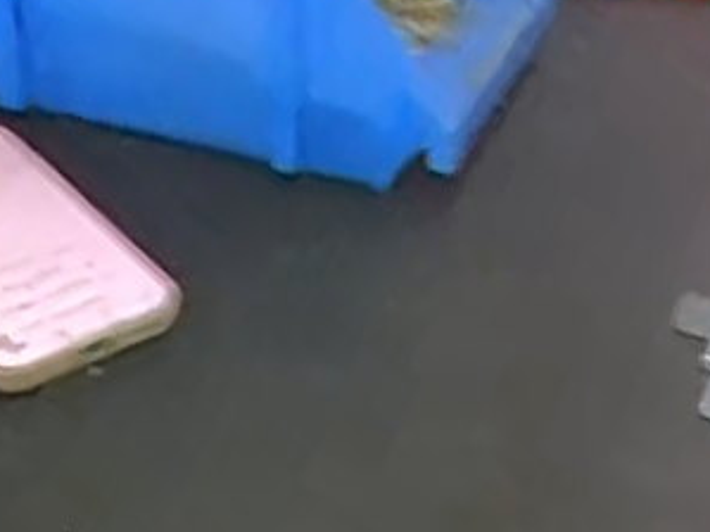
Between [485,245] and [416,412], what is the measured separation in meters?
0.105

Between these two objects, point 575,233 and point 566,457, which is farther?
point 575,233

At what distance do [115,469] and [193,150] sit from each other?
0.182m

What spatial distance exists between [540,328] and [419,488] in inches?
3.90

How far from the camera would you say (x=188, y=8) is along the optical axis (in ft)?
1.935

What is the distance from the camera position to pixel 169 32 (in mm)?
601

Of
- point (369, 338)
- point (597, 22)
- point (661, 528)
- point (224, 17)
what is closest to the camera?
point (661, 528)

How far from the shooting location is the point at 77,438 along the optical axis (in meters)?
0.496

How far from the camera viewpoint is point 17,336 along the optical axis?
1.697ft

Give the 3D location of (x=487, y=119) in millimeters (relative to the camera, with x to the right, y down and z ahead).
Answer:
(59, -65, 637)

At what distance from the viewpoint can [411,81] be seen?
1.866ft

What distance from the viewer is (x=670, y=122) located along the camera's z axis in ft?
2.146

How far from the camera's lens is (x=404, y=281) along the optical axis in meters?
0.542

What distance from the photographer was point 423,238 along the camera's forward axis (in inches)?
22.12

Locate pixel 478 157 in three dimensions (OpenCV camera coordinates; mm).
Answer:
(54, -47, 626)

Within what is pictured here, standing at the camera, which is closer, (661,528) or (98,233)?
(661,528)

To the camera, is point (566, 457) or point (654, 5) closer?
point (566, 457)

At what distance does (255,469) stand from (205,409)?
1.58 inches

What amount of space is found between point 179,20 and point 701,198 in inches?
9.07

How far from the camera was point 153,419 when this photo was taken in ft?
1.649

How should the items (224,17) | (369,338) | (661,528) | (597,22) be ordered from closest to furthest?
(661,528)
(369,338)
(224,17)
(597,22)

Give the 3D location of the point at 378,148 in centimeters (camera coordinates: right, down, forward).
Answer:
(1.0, -4.8, 58.7)

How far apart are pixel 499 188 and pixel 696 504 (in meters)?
0.188
